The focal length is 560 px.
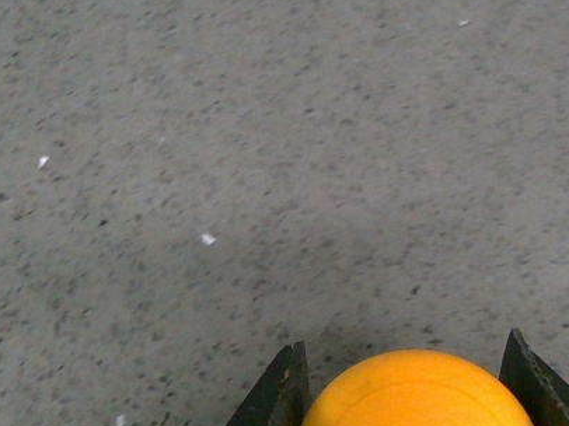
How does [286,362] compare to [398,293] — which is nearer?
[286,362]

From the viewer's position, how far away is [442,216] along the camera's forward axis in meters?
0.197

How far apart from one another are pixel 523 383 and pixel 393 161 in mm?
132

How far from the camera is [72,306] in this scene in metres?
0.168

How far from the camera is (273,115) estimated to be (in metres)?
0.211

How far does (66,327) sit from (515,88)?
0.637ft

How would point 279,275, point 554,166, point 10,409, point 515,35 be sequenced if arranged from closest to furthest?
point 10,409 < point 279,275 < point 554,166 < point 515,35

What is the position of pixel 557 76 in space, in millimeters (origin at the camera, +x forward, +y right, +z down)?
(240, 121, -61)

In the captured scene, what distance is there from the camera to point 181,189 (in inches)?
7.53

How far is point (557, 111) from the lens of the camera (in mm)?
229

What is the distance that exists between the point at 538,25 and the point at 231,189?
17.0cm

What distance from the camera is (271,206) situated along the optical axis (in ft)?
0.632

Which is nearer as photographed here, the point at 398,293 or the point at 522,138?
the point at 398,293

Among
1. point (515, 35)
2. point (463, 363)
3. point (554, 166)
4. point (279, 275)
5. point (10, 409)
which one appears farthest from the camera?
point (515, 35)

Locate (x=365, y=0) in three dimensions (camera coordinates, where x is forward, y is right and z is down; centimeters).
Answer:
(24.8, 3.6, -9.4)

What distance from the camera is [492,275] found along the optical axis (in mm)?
187

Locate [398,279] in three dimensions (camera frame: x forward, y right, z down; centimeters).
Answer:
(18.4, 3.8, 2.2)

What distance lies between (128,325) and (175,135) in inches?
2.73

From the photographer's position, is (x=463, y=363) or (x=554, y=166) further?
(x=554, y=166)

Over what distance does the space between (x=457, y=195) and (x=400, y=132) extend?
3.4 cm

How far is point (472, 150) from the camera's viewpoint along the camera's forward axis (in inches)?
8.40

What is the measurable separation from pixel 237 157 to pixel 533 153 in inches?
4.60

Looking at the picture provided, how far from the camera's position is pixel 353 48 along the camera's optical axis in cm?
23.3
